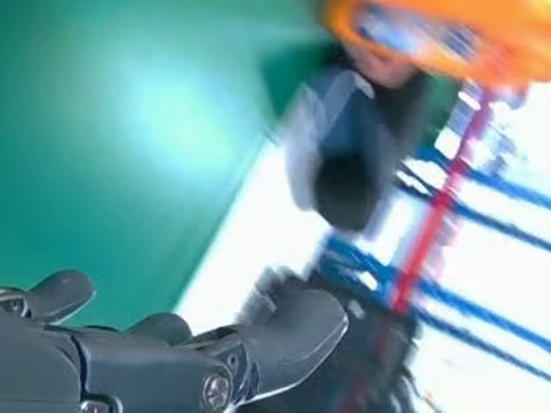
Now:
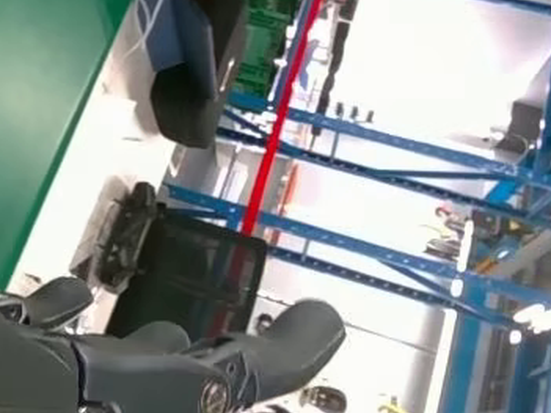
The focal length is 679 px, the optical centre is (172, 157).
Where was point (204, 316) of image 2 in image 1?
[342, 389]
